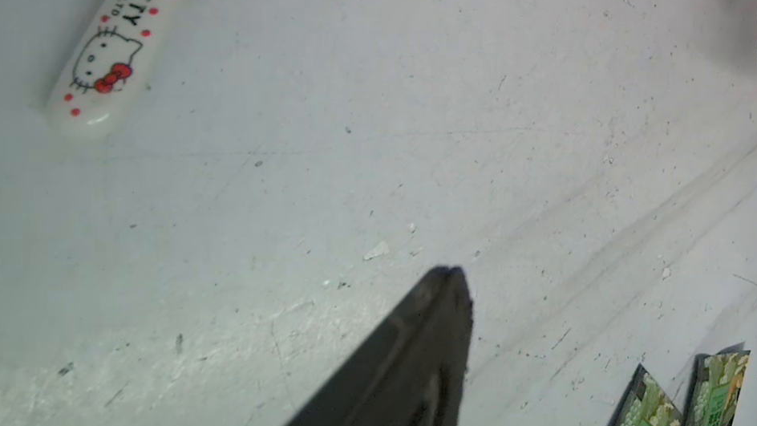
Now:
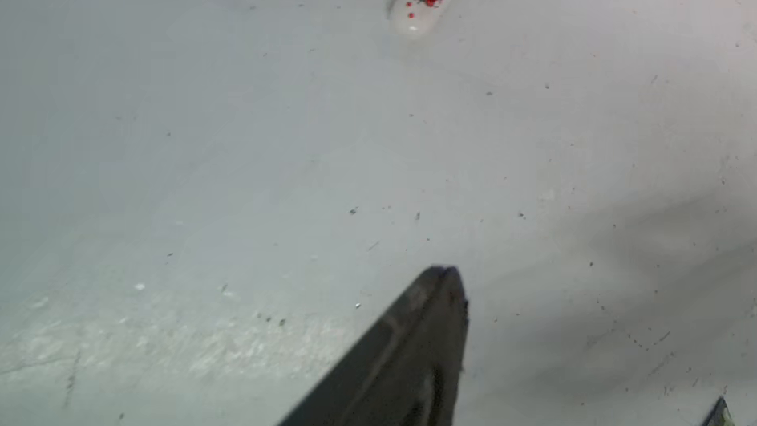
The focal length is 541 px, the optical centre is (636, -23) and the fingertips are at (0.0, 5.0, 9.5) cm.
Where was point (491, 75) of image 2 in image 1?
[253, 142]
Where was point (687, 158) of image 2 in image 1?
[561, 152]
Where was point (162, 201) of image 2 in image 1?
out of view
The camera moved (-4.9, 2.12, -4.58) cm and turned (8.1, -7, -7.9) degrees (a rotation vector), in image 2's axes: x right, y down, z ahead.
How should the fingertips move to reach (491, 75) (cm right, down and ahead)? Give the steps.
Match in image 1: (253, 142)
Lens distortion: small
Corrected for the turn = (253, 142) rotated by (-8.1, 7, 7.9) degrees = (307, 164)
Shift in x = 307 - 491 = -184 px
Pixels from centre = 307 - 636 = -329 px
Depth = (focal length × move right - pixels from centre × move ahead) / shift = (541 × (-4.9) - (-329) × (-4.58)) / (-184) = (-2650.9 - 1506.82) / (-184) = -4157.72 / (-184) = 22.6 cm
Right of the camera ≈ -6.1 cm
Down from the camera ≈ 3.8 cm
From the fingertips = (right, down, depth) - fingertips = (-6.1, 3.8, 22.6) - (0.0, 5.0, 9.5) = (-6.1, -1.2, 13.1) cm
Is that point where the fingertips would close? no
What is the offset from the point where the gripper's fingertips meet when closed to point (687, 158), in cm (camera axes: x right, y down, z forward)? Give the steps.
Match in image 1: (561, 152)
Lens distortion: small
Corrected for the turn = (561, 152) rotated by (-8.1, 7, 7.9) degrees = (595, 230)
Shift in x = 595 - 687 = -92 px
Pixels from centre = 595 - 636 = -41 px
Depth = (focal length × move right - pixels from centre × move ahead) / shift = (541 × (-4.9) - (-41) × (-4.58)) / (-92) = (-2650.9 - 187.78) / (-92) = -2838.68 / (-92) = 30.9 cm
Right of the camera ≈ 2.9 cm
Down from the camera ≈ 9.7 cm
From the fingertips = (right, down, depth) - fingertips = (2.9, 9.7, 30.9) - (0.0, 5.0, 9.5) = (2.9, 4.7, 21.4) cm
Is that point where the fingertips would close? no
